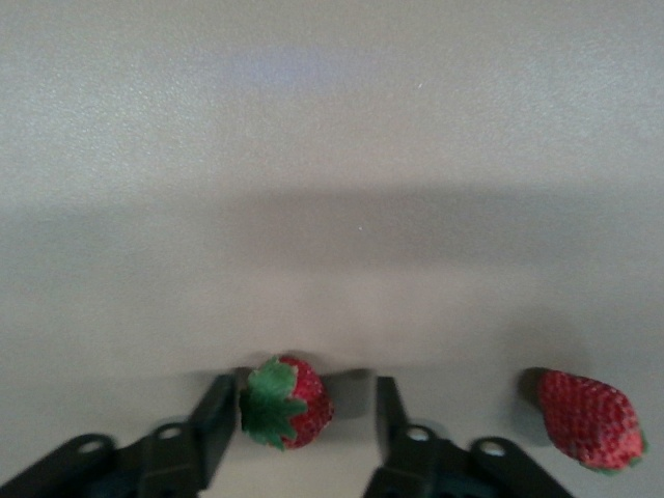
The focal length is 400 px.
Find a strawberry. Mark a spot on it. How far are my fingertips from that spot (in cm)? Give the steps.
Where the fingertips would meet: pixel (308, 396), depth ≈ 16.4 cm
Strawberry: pixel (286, 409), depth ≈ 13.4 cm
Forward = object depth − fingertip depth = 13.4 − 16.4 = -3.0 cm
Right of the fingertips ≈ -0.5 cm
Down from the fingertips ≈ -0.6 cm
Total distance = √(forward² + right² + down²) = √((-3.0)² + (-0.5)² + (-0.6)²) = 3.1 cm
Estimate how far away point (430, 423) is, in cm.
16.5
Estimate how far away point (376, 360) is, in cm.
15.9
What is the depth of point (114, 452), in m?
0.111
